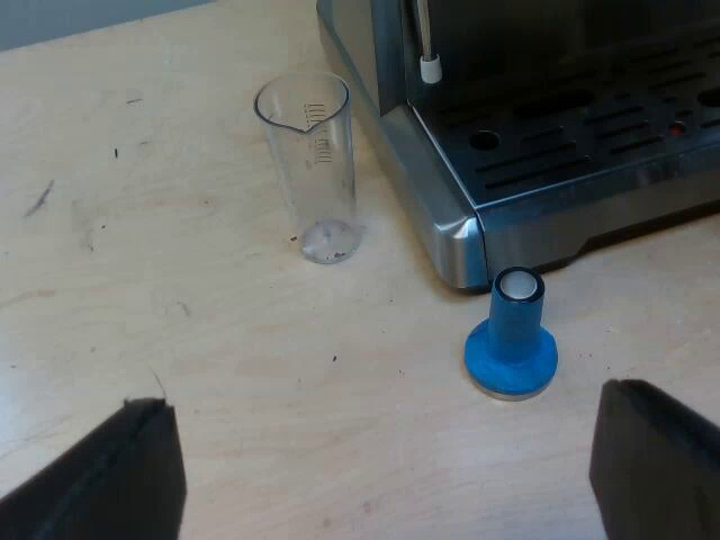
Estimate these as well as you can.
Before the grasp: does the blue tamper located at 512,344 fit within a 0.7 inches grip aperture?
A. Yes B. No

B.

Can you tell how far the blue tamper located at 512,344 is from the camera?
A. 8 inches B. 14 inches

B.

Camera distance of the wooden table located at 168,281?
A. 32 inches B. 18 inches C. 10 inches D. 6 inches

B.

